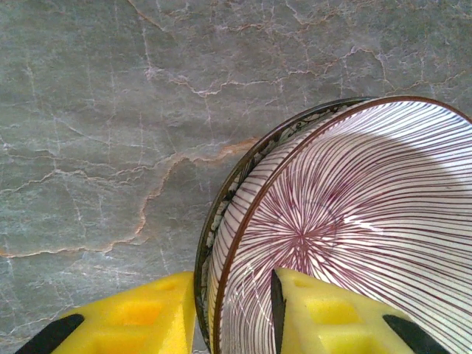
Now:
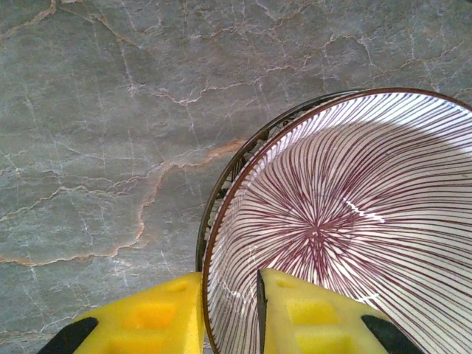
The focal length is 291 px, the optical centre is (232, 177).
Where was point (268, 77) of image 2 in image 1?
[289, 79]
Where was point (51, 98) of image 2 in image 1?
[56, 70]
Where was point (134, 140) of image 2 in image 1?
[145, 127]
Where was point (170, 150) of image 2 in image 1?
[183, 141]
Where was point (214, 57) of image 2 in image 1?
[238, 51]
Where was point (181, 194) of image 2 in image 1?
[189, 189]
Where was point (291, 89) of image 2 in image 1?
[310, 94]
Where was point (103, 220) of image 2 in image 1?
[100, 211]
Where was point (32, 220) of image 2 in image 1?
[15, 205]
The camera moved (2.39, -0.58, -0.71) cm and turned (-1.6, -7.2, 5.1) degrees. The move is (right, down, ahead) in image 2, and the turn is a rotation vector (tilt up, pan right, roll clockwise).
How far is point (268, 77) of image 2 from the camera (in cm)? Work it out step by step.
In image 1: (289, 79)
Lens distortion: small
With the camera's turn undone = (289, 79) rotated by (1.6, 7.2, -5.1) degrees = (319, 60)
Parallax in x = 319 − 268 = 51 px
Pixels from centre = 319 − 232 = 87 px
Depth = (focal length × move right − pixels from centre × move ahead) ÷ parallax = (291 × 2.39 − 87 × (-0.71)) ÷ 51 = (695.49 − (-61.77)) ÷ 51 = 757.26 ÷ 51 = 14.8 cm
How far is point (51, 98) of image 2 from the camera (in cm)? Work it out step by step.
In image 1: (56, 70)
Lens distortion: small
With the camera's turn undone = (56, 70) rotated by (1.6, 7.2, -5.1) degrees = (93, 82)
Parallax in x = 93 − 51 = 42 px
Pixels from centre = 93 − 232 = -139 px
Depth = (focal length × move right − pixels from centre × move ahead) ÷ parallax = (291 × 2.39 − (-139) × (-0.71)) ÷ 42 = (695.49 − 98.69) ÷ 42 = 596.8 ÷ 42 = 14.2 cm
